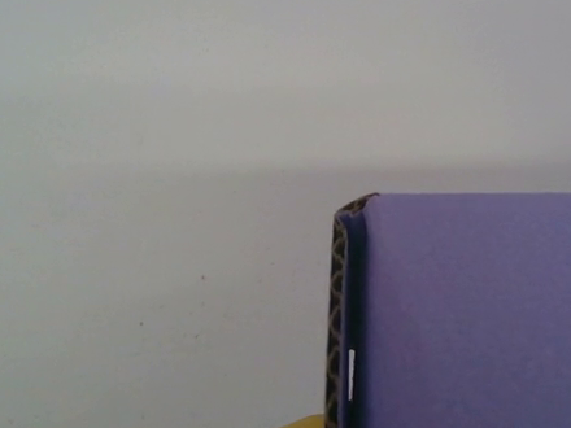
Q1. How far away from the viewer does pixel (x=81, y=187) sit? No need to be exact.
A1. roughly 23 cm

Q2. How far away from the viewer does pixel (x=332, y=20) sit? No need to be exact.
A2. roughly 33 cm

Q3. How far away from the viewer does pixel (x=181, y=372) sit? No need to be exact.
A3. roughly 19 cm

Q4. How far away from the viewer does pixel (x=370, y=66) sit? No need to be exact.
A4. roughly 31 cm

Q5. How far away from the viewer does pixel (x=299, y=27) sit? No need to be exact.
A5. roughly 32 cm

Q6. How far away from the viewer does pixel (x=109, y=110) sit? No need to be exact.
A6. roughly 25 cm

